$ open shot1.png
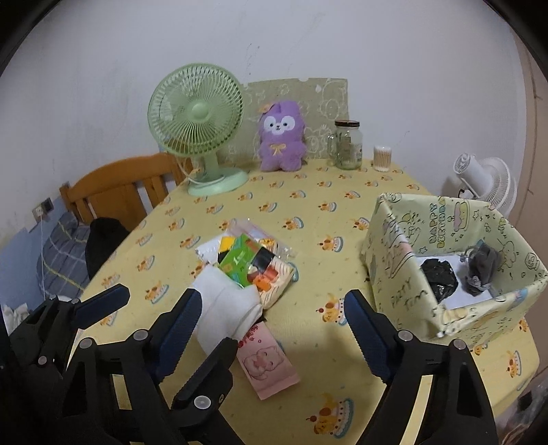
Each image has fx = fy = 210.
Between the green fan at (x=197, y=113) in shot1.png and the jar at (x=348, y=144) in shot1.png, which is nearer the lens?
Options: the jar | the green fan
the green fan
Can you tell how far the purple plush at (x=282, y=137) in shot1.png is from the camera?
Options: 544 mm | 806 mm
544 mm
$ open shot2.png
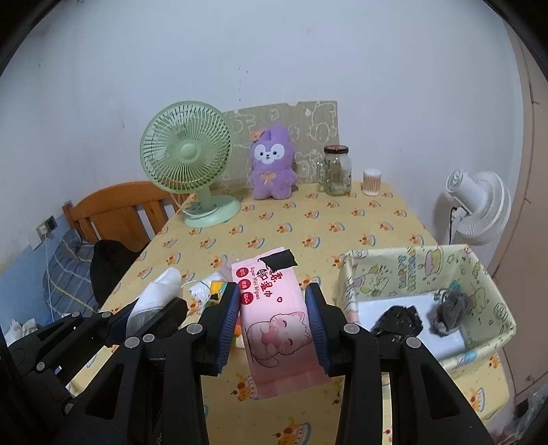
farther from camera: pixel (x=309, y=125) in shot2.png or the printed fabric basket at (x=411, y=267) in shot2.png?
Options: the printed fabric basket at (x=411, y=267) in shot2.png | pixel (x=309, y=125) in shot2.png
pixel (x=309, y=125) in shot2.png
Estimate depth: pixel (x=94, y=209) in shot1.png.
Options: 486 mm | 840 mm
840 mm
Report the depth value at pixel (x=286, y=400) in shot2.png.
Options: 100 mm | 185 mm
185 mm
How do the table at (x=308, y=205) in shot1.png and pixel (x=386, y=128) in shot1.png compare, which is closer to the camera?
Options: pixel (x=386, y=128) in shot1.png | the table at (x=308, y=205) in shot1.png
the table at (x=308, y=205) in shot1.png
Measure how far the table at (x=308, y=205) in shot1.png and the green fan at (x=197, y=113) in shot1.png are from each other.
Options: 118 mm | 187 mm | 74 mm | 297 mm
297 mm
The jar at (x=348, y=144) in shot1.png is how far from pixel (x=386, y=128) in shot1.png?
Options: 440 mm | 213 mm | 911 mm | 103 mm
213 mm
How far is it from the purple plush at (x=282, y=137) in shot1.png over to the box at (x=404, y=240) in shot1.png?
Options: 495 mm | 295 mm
495 mm
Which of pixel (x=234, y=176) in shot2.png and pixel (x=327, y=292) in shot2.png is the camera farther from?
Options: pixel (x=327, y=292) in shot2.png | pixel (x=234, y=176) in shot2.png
pixel (x=234, y=176) in shot2.png
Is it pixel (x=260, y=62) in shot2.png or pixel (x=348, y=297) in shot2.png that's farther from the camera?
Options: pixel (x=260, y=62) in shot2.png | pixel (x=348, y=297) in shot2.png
pixel (x=260, y=62) in shot2.png
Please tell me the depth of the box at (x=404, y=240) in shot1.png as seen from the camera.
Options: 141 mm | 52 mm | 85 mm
141 mm
